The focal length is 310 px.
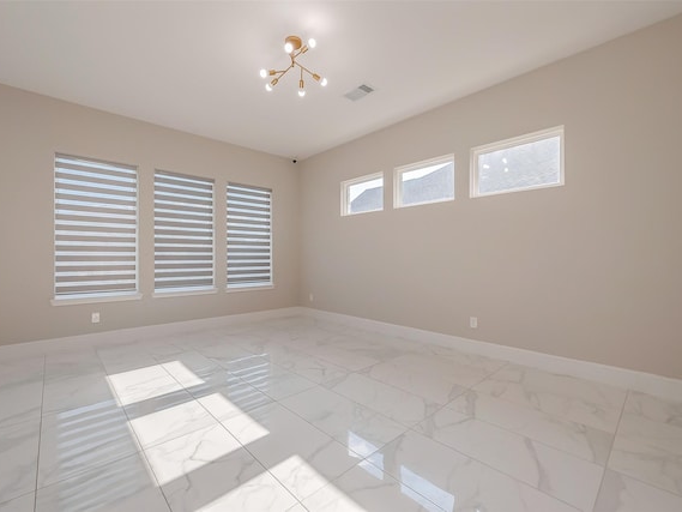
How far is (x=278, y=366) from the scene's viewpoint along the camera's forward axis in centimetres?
323

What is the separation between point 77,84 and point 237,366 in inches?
141

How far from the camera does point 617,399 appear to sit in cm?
262

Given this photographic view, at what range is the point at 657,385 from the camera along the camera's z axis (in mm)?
2719

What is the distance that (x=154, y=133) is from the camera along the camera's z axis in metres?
4.32

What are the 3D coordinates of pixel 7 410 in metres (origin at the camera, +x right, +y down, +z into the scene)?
(-2.49, 1.15, 2.18)

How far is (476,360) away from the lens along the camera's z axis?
11.5 ft

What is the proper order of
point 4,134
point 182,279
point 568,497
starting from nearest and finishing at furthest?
point 568,497 < point 4,134 < point 182,279

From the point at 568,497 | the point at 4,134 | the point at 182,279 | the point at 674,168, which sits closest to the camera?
the point at 568,497

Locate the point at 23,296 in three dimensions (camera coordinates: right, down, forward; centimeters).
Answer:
(-364, 47, 335)

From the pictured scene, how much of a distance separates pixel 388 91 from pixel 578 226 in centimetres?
245

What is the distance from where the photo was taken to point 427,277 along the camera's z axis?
13.7 feet

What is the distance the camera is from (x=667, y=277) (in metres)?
2.70

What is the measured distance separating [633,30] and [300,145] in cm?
413

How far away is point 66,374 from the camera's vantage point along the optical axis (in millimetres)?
2873

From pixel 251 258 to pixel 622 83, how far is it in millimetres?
5173

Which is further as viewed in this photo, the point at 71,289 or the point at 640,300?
the point at 71,289

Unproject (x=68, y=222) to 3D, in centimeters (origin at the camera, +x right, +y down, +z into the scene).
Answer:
(-340, -42, 367)

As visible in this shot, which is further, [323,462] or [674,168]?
[674,168]

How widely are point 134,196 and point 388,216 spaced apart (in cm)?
366

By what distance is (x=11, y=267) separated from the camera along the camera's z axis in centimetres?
328

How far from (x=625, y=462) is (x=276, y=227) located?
520 cm

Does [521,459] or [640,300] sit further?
[640,300]
